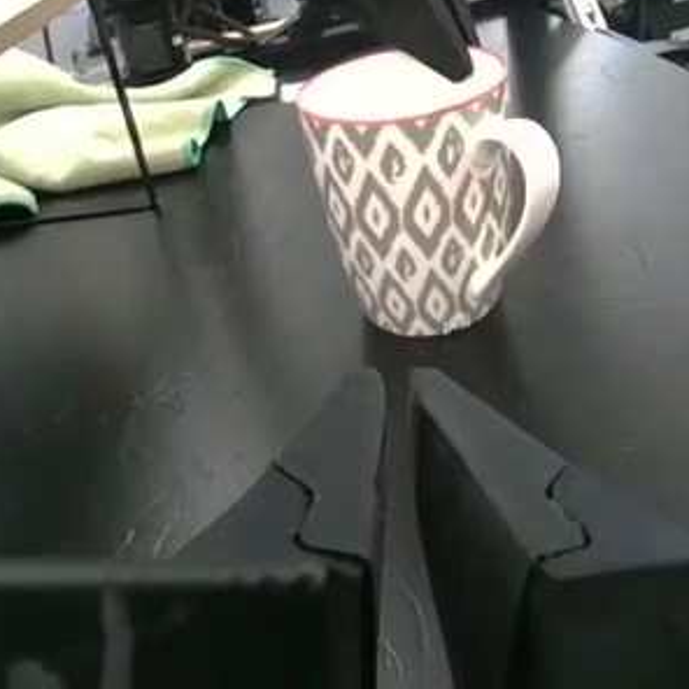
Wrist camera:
Prompt: After swapping the handle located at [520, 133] with the white mug, is the handle on the right or left side of the white mug, as seen by the camera?
Response: left

Prompt: If a detector's box slid from the handle onto the white mug by mistake, did it slide right or left?
Response: left

